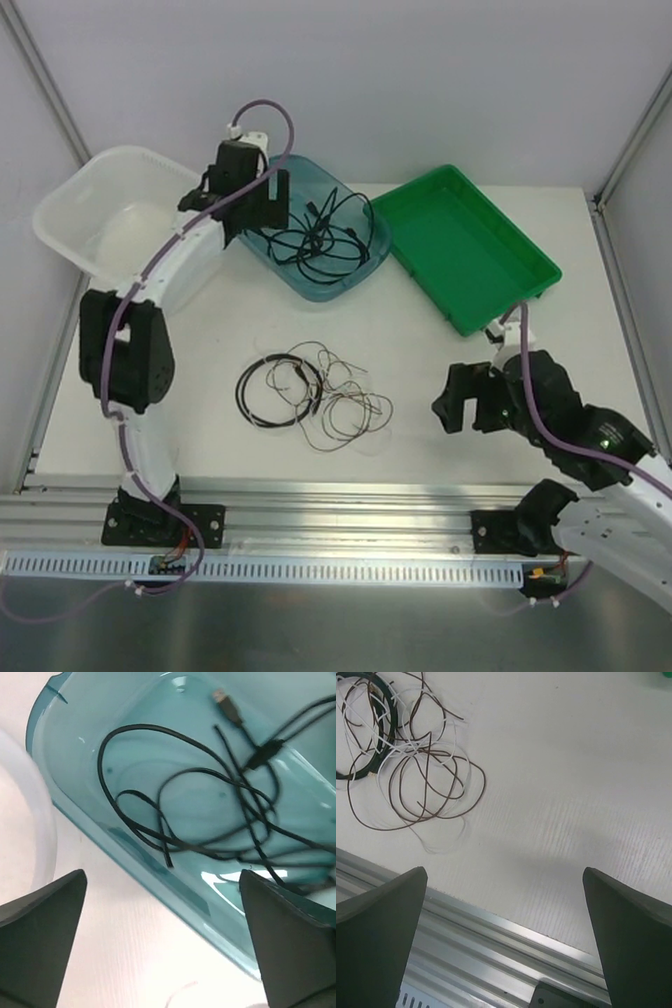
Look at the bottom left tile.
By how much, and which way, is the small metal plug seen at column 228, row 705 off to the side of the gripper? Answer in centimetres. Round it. Right: 7 centimetres.
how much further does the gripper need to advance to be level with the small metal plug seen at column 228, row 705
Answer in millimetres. Approximately 230 millimetres.
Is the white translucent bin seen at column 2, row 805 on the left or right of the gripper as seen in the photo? Left.
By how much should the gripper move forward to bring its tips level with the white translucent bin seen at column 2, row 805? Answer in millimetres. Approximately 154 millimetres.
